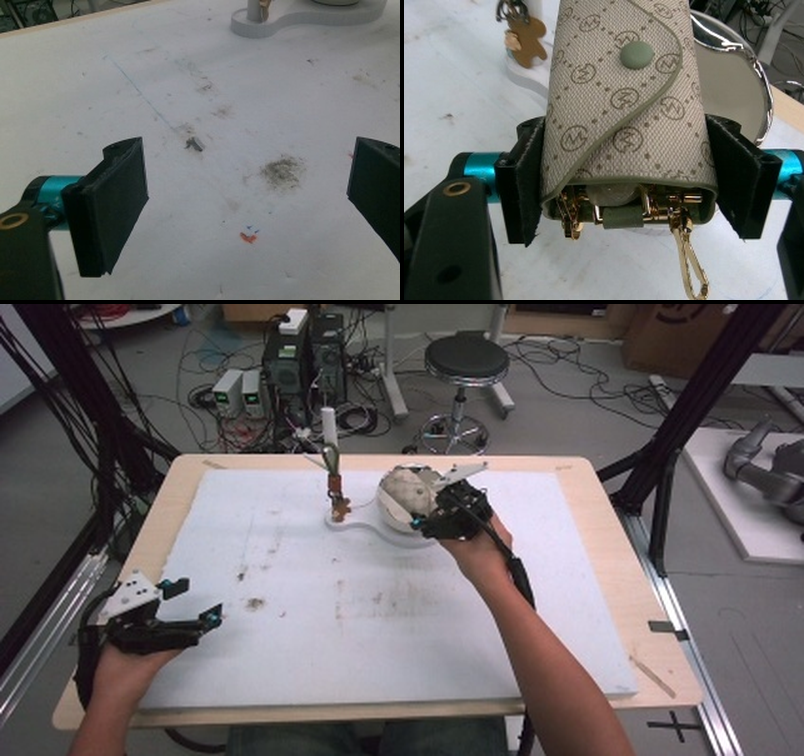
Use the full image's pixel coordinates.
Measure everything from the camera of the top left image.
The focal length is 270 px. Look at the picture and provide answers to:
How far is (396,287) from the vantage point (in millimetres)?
127

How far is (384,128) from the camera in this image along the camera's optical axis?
0.204 meters

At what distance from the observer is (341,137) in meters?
0.201

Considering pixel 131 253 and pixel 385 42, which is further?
pixel 385 42

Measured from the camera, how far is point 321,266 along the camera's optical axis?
13.7 cm

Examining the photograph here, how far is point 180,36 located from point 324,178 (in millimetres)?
243

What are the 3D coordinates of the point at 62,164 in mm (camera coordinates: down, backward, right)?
(10, -198, -95)

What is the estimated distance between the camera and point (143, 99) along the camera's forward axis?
245mm

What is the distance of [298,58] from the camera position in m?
0.284

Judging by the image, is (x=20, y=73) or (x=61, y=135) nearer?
(x=61, y=135)

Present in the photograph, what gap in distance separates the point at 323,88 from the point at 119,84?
192mm

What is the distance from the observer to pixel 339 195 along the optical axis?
0.166 meters

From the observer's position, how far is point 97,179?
0.246 ft

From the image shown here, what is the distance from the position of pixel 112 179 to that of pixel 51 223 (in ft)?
0.062

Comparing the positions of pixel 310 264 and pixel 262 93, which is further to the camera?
pixel 262 93

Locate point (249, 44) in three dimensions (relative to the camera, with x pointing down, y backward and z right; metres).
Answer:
(-0.122, -0.309, 0.057)

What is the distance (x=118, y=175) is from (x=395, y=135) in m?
0.212

